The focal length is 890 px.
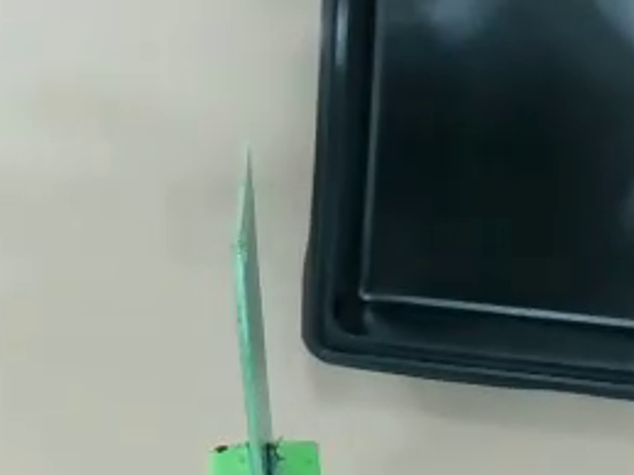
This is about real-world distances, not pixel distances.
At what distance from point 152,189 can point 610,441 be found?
18.3 cm

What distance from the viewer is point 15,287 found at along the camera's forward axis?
329mm

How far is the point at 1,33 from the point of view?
0.995 feet

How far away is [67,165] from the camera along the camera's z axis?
0.311 metres

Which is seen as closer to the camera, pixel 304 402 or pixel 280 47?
pixel 280 47

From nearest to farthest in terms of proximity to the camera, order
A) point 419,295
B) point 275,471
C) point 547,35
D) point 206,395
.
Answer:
point 275,471
point 547,35
point 419,295
point 206,395

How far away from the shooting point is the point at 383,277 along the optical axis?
29.3 cm

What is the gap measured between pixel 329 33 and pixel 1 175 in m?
0.145

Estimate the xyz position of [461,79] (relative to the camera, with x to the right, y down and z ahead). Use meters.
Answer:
(0.045, -0.049, 0.272)

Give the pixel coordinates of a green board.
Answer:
[248, 304]

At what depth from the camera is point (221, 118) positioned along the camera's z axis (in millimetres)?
294

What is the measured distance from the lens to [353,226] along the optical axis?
0.281 m

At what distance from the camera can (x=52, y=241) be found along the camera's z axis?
1.051 ft

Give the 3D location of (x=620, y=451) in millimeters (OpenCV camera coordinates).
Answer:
(107, 75, 293)

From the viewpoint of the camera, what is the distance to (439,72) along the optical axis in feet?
0.892

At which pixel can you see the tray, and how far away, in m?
[559,64], 0.264 m

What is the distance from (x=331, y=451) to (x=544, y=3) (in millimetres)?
174

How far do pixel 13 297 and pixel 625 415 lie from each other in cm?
23.1
